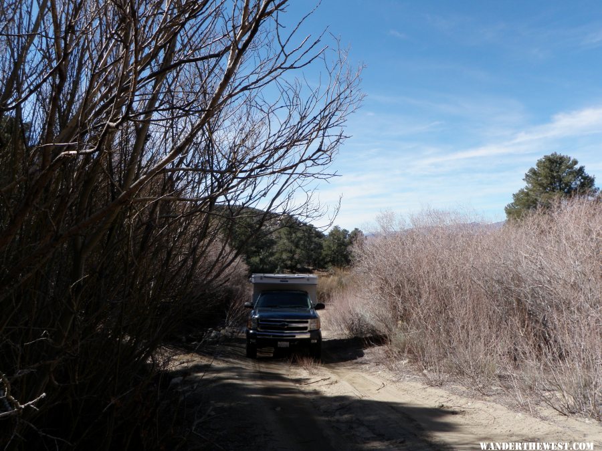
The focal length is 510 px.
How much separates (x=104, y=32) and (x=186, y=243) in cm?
213

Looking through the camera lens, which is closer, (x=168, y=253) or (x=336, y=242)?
(x=168, y=253)

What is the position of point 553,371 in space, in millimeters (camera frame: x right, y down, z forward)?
(3585, 2080, 7227)

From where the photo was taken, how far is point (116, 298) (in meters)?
4.51

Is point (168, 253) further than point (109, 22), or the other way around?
point (168, 253)

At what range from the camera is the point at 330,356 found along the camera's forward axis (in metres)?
15.1

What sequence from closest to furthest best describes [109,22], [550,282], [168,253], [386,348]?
[109,22], [168,253], [550,282], [386,348]

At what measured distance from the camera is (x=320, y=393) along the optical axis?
31.0ft

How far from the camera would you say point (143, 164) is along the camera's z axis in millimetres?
5141

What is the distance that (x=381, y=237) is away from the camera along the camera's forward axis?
16.5 meters

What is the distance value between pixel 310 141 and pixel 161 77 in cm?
129

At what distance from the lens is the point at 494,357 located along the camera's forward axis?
898cm

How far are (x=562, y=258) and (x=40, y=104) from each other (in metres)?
8.68

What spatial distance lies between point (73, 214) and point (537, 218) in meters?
11.1

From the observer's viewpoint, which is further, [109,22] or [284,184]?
[284,184]

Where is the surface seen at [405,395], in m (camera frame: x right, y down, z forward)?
(1.84, 3.02, 9.02)

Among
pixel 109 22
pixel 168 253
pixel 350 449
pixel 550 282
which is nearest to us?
pixel 109 22

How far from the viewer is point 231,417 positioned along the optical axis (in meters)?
7.48

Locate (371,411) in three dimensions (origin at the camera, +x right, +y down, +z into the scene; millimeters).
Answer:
(1086, 2871, 7832)

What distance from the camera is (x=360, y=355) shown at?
14.5 meters

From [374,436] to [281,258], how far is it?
86.1 feet

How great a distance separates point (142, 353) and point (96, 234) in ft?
4.94

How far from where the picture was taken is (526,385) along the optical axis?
25.2 ft
